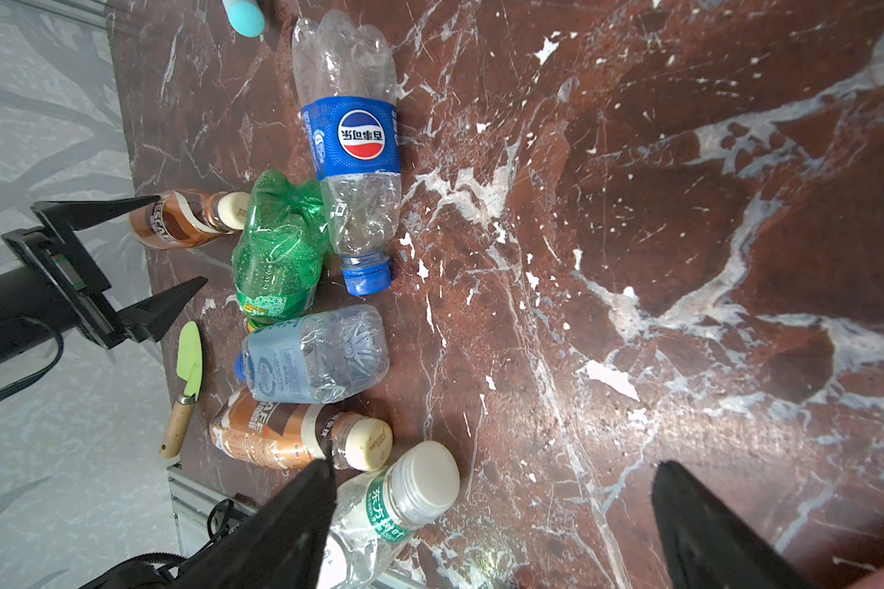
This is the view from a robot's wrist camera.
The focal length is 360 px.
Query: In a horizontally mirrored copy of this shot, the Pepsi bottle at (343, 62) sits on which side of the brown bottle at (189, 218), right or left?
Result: left
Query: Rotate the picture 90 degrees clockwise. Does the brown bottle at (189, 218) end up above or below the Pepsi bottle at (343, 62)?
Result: above
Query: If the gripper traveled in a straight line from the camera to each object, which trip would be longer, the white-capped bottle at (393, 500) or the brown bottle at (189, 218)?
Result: the brown bottle
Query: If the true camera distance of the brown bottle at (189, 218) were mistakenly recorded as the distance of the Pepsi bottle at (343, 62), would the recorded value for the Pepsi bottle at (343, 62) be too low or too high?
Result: too high
